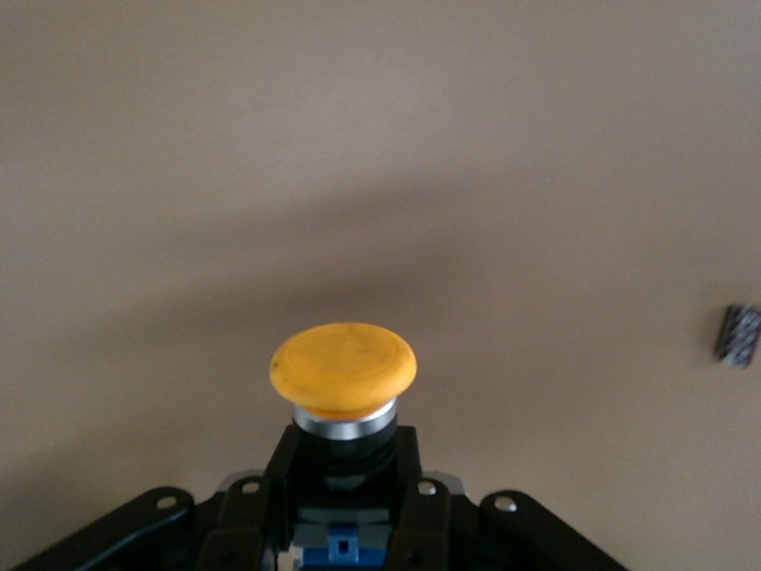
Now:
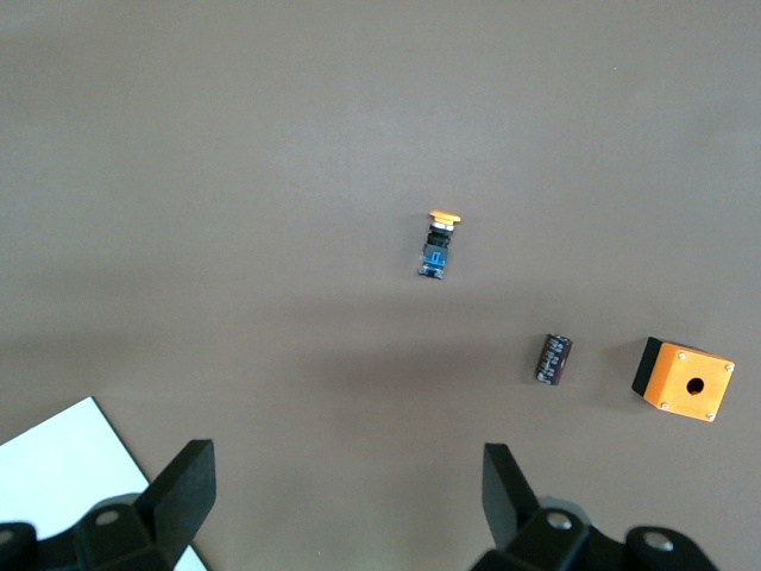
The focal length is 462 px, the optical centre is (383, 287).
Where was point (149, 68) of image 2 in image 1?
[158, 42]
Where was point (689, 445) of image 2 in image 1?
out of view
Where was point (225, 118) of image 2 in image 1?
[285, 98]
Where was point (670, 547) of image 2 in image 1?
on the gripper
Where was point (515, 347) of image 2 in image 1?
[693, 325]
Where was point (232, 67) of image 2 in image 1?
[282, 20]
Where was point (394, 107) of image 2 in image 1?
[520, 41]
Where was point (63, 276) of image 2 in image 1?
[104, 354]
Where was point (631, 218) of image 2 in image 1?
out of view
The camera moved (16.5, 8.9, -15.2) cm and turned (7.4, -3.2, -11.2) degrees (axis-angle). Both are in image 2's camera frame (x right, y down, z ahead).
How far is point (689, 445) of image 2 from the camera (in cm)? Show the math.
In image 1: out of view, so can't triangulate
Depth by eye: about 62.2 cm
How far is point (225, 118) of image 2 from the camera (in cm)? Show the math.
In image 1: (285, 98)
Lens distortion: small
Without the rotation = (285, 98) rotated by (-7.4, 3.2, 11.2) degrees = (346, 153)
Shift in x = 346 - 225 = 121 px
Pixels from centre = 346 - 383 = -37 px
Depth = (focal length * move right - pixels from centre * move ahead) / shift = (462 * 16.5 - (-37) * (-15.2)) / 121 = (7623 - 562.4) / 121 = 7060.6 / 121 = 58.4 cm
